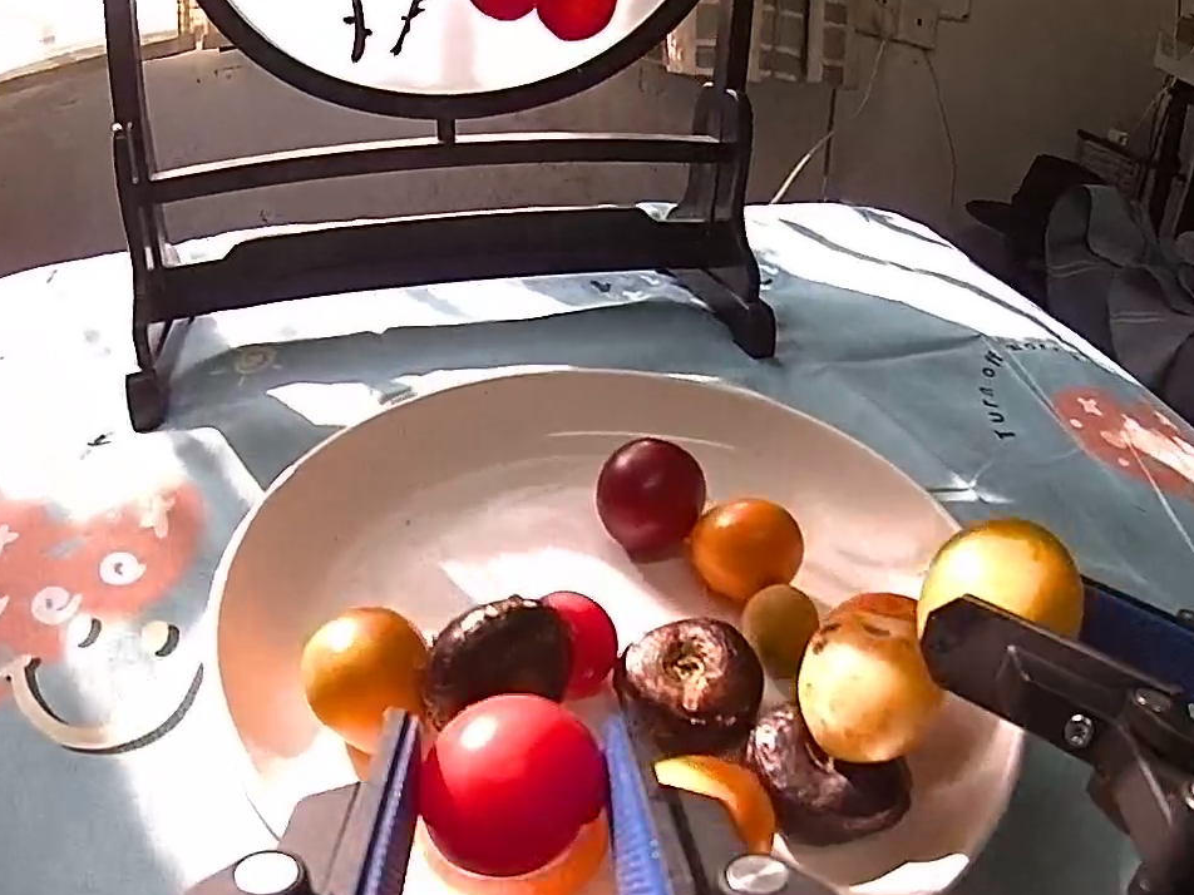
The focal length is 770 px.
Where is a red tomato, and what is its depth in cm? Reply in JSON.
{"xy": [511, 781], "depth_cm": 10.8}
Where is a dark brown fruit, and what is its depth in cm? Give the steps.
Location: (511, 646)
Edges: (424, 674), (571, 641)
Span in pixels = sqrt((571 - 424)**2 + (674 - 641)**2) = 151 px
Physical span ~ 3.8 cm
Distance = focal length * physical span / span in pixels = 770 * 3.8 / 151 = 19.4 cm
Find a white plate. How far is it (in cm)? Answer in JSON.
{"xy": [455, 499], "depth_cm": 29.9}
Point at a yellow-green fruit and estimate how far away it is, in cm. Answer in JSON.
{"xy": [783, 617], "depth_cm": 22.6}
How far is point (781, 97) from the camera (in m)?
0.940
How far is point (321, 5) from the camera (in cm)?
33.1
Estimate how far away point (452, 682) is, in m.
0.185
